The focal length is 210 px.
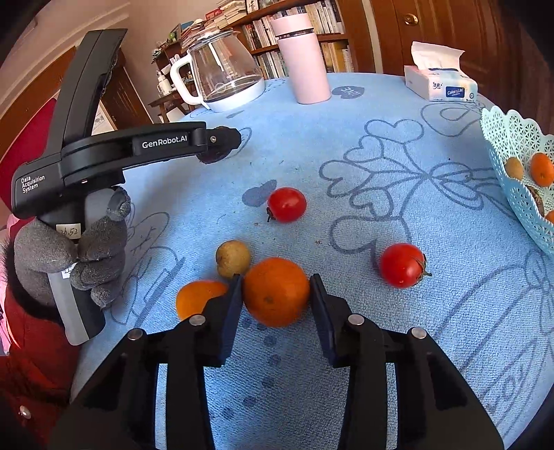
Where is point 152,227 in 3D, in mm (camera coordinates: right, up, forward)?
(-146, 0, 223)

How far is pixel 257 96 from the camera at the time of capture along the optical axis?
0.415 m

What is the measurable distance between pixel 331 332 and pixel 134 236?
24.9 centimetres

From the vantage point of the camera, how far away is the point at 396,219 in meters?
0.140

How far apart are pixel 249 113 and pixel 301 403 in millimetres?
403

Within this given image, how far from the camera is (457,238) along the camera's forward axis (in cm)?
11.2

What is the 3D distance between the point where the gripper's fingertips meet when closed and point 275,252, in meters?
0.032

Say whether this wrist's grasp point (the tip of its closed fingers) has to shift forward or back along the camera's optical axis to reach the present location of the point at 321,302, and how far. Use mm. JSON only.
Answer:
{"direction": "back", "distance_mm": 38}

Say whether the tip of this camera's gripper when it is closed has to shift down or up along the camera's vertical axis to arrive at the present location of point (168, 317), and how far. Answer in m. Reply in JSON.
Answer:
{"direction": "down", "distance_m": 0.034}

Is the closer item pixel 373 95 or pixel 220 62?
pixel 373 95

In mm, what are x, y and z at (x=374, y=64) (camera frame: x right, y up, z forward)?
(540, 881, 813)

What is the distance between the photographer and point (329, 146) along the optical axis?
217 millimetres

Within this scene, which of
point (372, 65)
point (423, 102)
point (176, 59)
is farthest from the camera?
point (176, 59)

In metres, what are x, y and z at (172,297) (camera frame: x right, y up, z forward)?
(-0.082, -0.057, 0.152)

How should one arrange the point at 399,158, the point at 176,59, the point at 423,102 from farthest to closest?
1. the point at 176,59
2. the point at 423,102
3. the point at 399,158

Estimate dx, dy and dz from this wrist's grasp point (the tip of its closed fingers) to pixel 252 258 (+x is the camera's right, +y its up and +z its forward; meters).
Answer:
(-0.017, 0.013, 0.028)

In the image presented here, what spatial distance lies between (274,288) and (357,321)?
0.046 meters

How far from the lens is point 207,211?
0.209 metres

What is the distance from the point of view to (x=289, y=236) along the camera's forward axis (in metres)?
0.161

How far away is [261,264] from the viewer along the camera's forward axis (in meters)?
0.116

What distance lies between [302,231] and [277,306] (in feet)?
0.232

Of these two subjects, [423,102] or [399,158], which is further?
[423,102]

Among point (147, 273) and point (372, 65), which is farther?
point (372, 65)

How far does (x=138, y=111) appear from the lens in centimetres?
358.3

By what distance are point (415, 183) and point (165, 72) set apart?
3.090 meters

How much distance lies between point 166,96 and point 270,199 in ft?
7.950

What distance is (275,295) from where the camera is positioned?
104 mm
